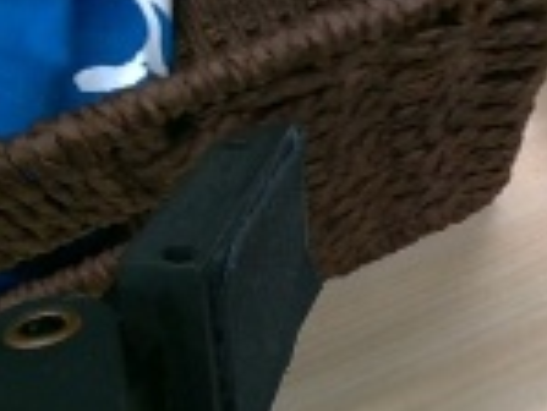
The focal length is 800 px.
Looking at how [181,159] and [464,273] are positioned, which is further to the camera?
[464,273]

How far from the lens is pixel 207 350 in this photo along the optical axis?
0.257 ft

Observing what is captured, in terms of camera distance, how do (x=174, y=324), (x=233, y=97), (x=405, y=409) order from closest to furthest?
(x=174, y=324), (x=233, y=97), (x=405, y=409)

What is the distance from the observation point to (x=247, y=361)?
0.084m

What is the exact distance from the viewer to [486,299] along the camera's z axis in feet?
0.732

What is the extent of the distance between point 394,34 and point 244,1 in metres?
0.139

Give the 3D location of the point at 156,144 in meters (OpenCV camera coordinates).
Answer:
(-0.017, -0.009, 0.131)

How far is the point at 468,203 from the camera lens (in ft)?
0.717

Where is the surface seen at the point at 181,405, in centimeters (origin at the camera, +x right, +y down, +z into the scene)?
(-0.8, 1.9, 8.1)

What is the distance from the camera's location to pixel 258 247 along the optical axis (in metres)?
0.087

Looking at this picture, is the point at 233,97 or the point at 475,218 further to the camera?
the point at 475,218

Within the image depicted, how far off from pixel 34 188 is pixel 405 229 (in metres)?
0.111

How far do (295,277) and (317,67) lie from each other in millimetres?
42

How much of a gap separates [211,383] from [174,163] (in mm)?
64

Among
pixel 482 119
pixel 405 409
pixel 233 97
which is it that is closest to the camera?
pixel 233 97

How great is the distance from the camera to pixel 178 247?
8.0cm

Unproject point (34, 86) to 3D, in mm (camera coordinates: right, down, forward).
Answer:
(-52, -27, 197)

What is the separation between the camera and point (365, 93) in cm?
14.1

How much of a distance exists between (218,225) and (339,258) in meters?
0.134

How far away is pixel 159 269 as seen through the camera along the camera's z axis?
7.7cm

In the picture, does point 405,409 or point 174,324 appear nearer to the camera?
point 174,324

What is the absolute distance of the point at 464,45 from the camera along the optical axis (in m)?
0.139

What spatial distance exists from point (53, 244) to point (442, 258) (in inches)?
4.65
